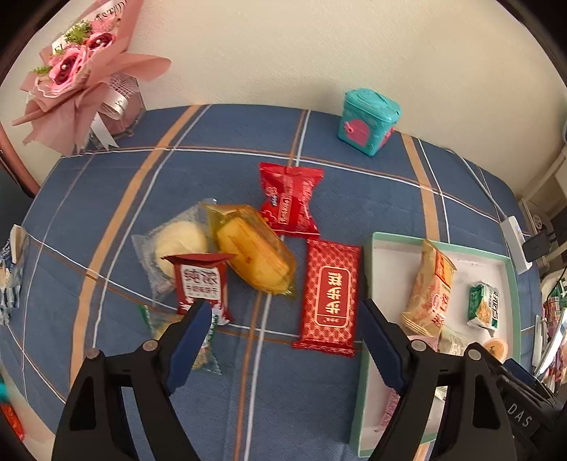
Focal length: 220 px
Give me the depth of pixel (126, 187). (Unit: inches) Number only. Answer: 10.4
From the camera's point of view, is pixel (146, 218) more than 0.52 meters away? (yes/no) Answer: no
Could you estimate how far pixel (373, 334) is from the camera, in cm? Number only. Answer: 8.7
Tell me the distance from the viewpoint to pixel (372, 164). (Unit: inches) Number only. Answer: 11.7
